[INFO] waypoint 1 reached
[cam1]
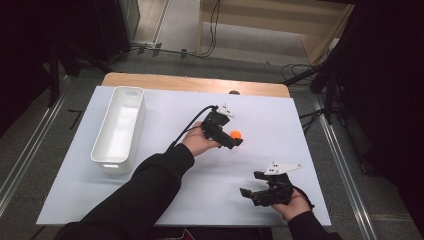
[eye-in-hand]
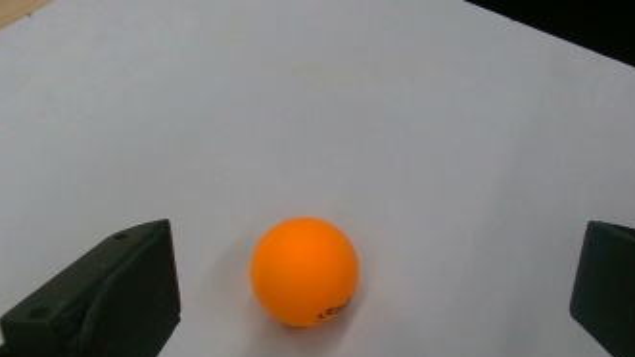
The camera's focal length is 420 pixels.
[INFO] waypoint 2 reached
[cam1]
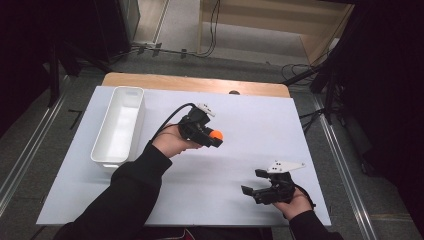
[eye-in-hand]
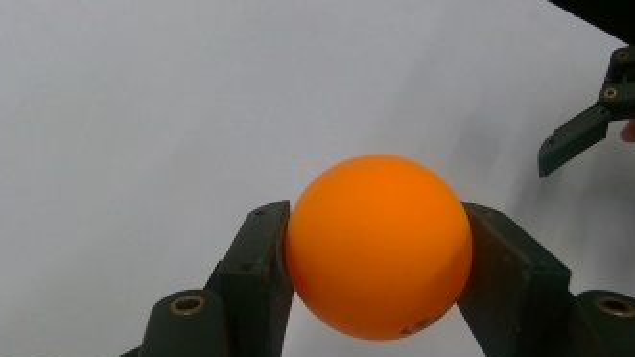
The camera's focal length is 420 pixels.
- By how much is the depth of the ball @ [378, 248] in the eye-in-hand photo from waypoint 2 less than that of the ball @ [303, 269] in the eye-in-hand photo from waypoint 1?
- 5.5 cm
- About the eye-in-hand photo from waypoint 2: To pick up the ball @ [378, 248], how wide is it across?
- Approx. 4.1 cm
